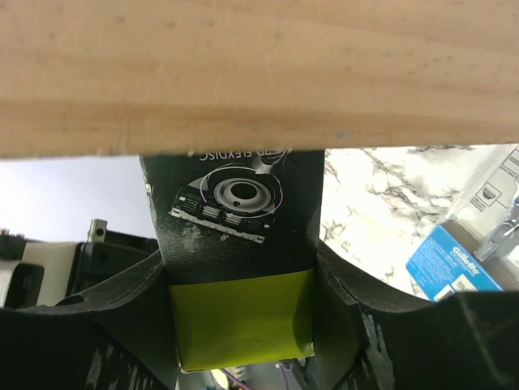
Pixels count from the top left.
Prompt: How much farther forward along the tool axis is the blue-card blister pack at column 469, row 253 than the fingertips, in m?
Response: 0.059 m forward.

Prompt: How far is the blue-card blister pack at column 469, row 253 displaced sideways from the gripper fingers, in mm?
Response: 191 mm right, more or less.

